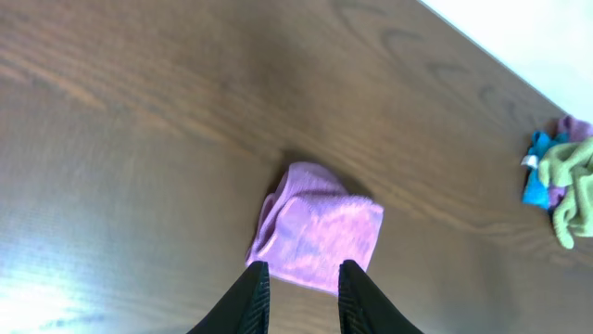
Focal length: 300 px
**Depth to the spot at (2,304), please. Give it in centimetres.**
24.2 cm.

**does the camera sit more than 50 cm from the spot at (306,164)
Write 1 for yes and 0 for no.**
0

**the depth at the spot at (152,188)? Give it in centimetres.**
29.7 cm.

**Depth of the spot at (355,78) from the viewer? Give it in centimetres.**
42.2 cm.

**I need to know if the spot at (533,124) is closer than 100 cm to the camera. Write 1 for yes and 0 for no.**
1

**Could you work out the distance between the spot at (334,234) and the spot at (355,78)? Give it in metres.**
0.221 m.

